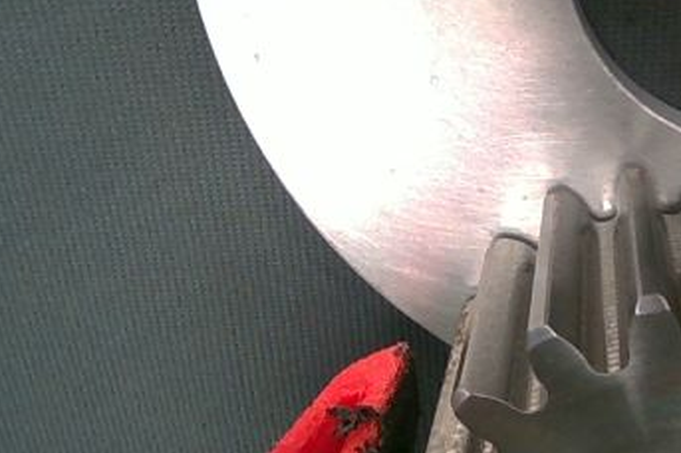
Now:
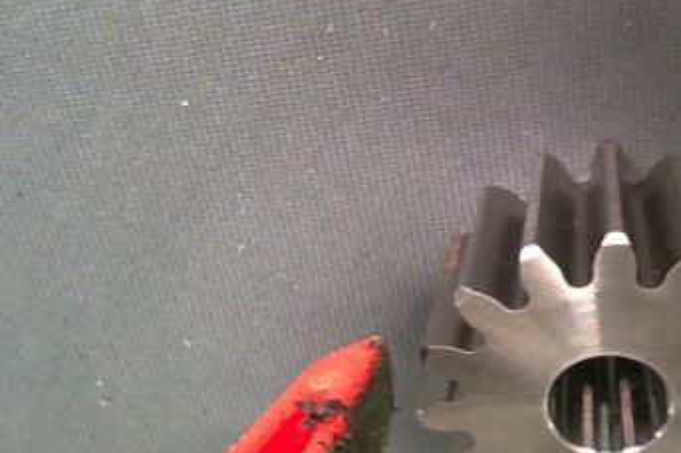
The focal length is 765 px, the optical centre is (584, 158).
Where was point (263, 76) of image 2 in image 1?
out of view
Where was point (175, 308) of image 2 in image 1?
out of view
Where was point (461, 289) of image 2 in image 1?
moved
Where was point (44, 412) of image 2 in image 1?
out of view
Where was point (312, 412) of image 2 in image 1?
on the gripper
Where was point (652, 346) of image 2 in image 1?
moved
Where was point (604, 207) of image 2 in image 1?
on the gripper
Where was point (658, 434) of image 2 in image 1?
moved
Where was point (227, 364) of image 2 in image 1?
out of view
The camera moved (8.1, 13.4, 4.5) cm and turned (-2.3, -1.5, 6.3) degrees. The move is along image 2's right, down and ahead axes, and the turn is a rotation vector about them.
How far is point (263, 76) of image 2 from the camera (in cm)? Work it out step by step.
Match in image 1: out of view, so can't triangulate
Estimated depth ≈ 11.1 cm
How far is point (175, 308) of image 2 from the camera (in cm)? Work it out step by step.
Match in image 1: out of view, so can't triangulate
Estimated depth ≈ 12.7 cm
